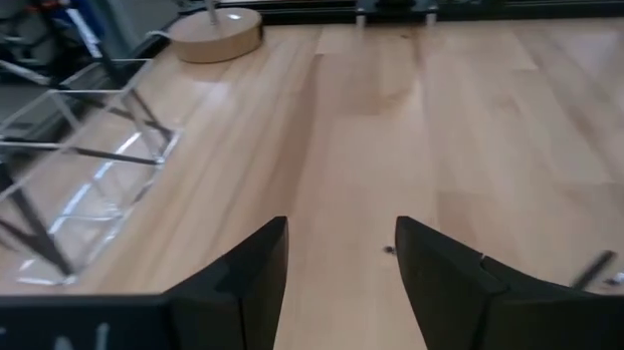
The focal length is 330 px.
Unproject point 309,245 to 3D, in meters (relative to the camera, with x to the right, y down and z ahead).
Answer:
(-0.001, 0.049, 0.228)

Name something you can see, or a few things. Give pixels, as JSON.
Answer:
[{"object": "clear holder", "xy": [79, 191]}]

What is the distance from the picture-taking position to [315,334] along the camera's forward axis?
184 mm

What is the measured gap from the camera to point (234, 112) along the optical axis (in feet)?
1.183

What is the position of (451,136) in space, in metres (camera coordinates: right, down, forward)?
(0.130, -0.036, 0.302)

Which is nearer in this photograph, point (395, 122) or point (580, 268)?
point (580, 268)

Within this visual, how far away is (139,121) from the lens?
0.948 feet

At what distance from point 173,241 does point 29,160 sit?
0.205 m

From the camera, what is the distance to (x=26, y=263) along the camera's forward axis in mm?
234

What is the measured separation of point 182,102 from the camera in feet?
1.268

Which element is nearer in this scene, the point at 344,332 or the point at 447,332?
the point at 447,332

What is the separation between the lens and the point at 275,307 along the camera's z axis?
0.086m

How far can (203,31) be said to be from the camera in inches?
18.40

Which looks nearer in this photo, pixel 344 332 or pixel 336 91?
pixel 344 332

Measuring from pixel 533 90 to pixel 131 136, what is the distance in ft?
1.414

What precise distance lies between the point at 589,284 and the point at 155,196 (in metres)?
0.315

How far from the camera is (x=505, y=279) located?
63mm

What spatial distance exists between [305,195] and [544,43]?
1.312ft
